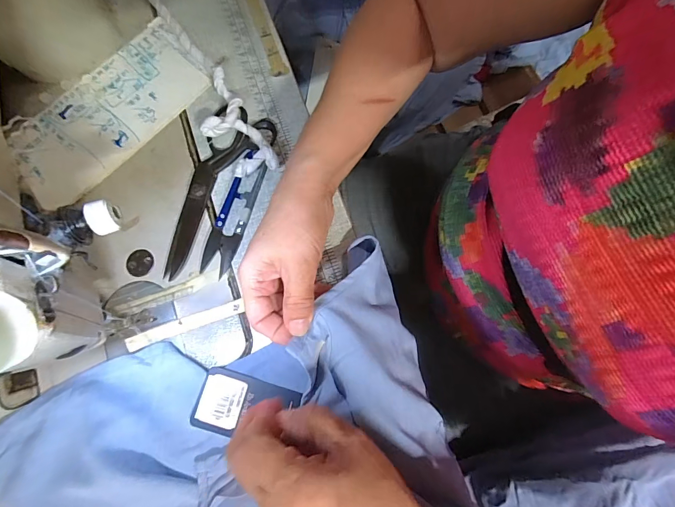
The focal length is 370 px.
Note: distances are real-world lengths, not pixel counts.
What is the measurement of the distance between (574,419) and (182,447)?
0.39 meters

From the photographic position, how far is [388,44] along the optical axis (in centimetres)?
29.2

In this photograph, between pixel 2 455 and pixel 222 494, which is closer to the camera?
pixel 222 494

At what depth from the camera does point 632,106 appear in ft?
0.62

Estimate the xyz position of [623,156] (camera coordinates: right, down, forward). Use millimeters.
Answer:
(154, -52, 198)

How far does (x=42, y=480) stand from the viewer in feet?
0.93

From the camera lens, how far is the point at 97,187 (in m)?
0.34

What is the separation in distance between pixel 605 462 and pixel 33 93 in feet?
2.16

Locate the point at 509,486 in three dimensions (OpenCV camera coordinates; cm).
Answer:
(18.3, 24.8, 39.0)

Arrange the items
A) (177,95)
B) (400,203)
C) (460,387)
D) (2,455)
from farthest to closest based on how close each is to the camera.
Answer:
(400,203), (460,387), (177,95), (2,455)

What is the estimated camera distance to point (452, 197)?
37.4cm

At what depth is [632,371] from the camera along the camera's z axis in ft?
0.72

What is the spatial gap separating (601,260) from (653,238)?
30 millimetres

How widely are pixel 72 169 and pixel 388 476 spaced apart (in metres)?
0.38

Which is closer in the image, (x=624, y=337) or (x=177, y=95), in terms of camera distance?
(x=624, y=337)

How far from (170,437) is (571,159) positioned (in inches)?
13.46

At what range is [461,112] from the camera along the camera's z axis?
0.68 metres

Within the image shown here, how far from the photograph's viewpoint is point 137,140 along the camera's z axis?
35.5 cm

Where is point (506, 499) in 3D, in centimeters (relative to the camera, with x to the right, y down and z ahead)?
(17.8, 25.9, 38.6)

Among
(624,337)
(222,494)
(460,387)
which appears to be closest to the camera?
(624,337)

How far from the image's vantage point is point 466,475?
0.43 meters

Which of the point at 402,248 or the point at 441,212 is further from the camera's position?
the point at 402,248

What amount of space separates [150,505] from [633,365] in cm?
34.4
